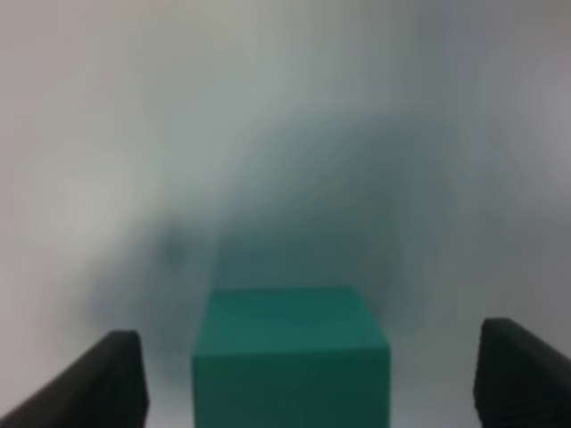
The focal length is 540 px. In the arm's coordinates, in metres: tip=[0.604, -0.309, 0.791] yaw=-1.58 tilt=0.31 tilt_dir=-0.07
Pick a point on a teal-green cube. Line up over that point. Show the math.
Teal-green cube: pixel (292, 357)
Going straight down, the gripper lands at: (298, 350)
Error right in the image: about -0.003 m
Error up in the image: about 0.004 m
Image right, in the arm's axes = (cos(yaw), sin(yaw)) = (cos(-1.58), sin(-1.58)) = (-0.009, -1.000)
Image up, in the arm's axes = (-sin(yaw), cos(yaw)) = (1.000, -0.009)
Move = error right * image right + error up * image up = -0.003 * (-0.009, -1.000) + 0.004 * (1.000, -0.009) = (0.004, 0.003) m
New position = tip + move = (0.604, -0.309) + (0.004, 0.003) = (0.608, -0.306) m
Length of the move = sqrt(0.004^2 + 0.003^2) = 0.005 m
Lined up already (within 0.02 m)? 0.005 < 0.02, so yes
